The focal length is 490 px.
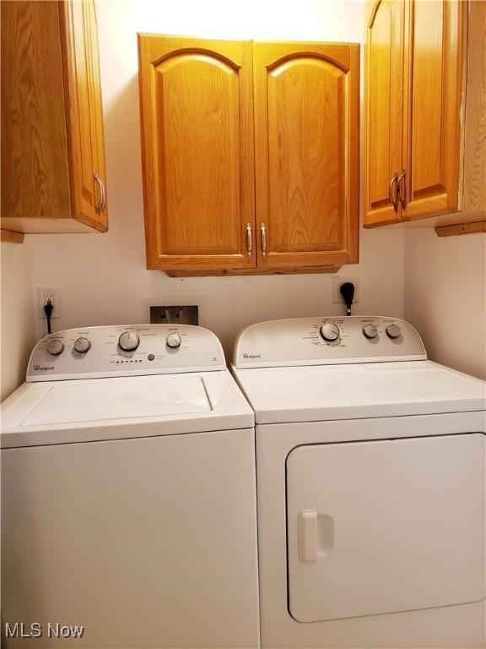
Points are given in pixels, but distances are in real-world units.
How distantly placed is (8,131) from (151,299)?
878 mm

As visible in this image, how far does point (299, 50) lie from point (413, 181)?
2.10ft

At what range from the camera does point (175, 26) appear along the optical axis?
1880 mm

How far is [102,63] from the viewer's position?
6.13ft

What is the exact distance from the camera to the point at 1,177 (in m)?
1.23

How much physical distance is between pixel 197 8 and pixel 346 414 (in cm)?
163

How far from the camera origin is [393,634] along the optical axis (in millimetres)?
1393

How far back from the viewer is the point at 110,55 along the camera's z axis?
73.4 inches

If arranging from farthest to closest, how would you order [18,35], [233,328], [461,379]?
[233,328] > [461,379] > [18,35]

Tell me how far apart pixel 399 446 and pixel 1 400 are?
1180mm

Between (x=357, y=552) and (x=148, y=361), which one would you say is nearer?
(x=357, y=552)

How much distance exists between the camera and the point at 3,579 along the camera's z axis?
47.8 inches

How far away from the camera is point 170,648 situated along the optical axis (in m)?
1.29

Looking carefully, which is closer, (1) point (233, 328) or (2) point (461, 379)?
(2) point (461, 379)

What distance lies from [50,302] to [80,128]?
0.79m

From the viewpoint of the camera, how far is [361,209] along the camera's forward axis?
2039 millimetres

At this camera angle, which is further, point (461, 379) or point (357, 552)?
point (461, 379)

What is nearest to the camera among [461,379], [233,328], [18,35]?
[18,35]

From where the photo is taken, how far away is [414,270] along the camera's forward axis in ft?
6.77

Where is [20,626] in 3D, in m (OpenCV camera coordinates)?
(-0.56, 0.75, 1.22)

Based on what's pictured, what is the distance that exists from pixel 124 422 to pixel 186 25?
1.54 metres

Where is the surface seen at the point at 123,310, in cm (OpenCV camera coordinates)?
(-48, -6, 198)

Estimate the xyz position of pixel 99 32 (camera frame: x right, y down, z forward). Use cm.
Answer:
(-54, -111, 186)
